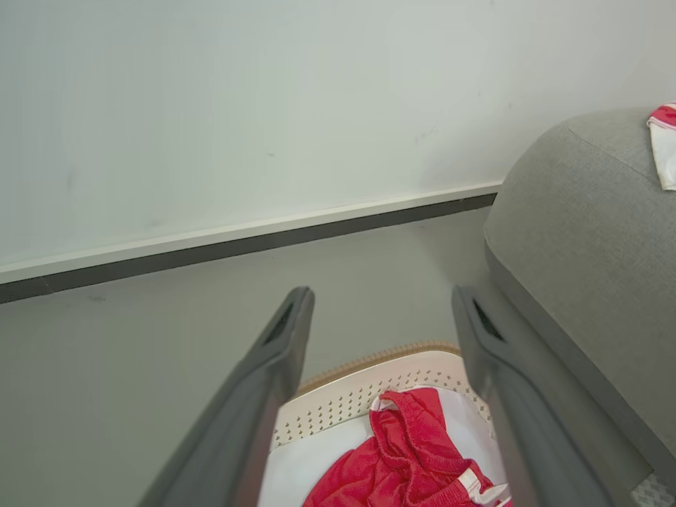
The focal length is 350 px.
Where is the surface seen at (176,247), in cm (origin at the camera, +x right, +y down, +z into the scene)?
(-27.4, -1.0, 61.8)

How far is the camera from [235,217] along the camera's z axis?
2.088 ft

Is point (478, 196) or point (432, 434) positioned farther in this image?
point (478, 196)

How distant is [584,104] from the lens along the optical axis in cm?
72.9

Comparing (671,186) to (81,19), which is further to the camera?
(81,19)

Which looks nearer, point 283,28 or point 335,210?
point 283,28

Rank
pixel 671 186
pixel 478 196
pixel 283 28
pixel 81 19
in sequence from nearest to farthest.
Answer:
pixel 671 186 < pixel 81 19 < pixel 283 28 < pixel 478 196

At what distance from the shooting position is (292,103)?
535 mm

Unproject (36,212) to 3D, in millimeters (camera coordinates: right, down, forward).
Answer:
(-424, -58, 519)

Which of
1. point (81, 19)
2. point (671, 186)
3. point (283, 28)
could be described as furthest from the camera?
point (283, 28)

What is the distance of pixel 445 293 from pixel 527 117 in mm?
428

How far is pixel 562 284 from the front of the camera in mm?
437

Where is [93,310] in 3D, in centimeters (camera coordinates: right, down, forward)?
(-39.0, 9.2, 58.0)

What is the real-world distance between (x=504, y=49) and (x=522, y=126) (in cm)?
19.1

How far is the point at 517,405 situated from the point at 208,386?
0.506m

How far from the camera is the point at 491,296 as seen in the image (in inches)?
24.40

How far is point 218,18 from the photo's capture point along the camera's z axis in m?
0.440

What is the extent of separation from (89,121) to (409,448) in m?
0.563

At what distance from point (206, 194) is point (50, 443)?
39.2 cm

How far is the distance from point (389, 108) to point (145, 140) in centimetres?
37.6

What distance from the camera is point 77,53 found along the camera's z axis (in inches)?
16.54

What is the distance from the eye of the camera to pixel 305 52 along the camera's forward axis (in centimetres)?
49.5

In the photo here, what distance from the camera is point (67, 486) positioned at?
39.9 cm
